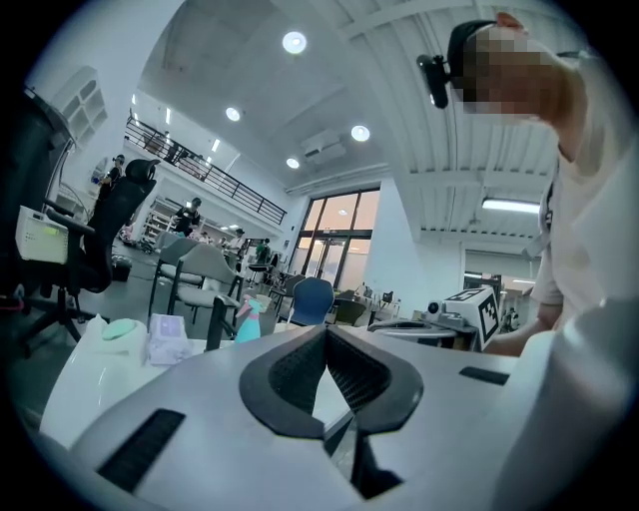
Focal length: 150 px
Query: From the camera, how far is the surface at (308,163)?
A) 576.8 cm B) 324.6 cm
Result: A
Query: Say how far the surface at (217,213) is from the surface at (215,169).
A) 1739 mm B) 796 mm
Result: A
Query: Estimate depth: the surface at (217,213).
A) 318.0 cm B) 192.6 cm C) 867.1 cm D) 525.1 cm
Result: D
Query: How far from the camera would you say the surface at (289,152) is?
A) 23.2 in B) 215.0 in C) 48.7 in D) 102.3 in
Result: B
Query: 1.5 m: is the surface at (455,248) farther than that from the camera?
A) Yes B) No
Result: A
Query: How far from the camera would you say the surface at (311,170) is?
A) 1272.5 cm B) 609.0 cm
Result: B
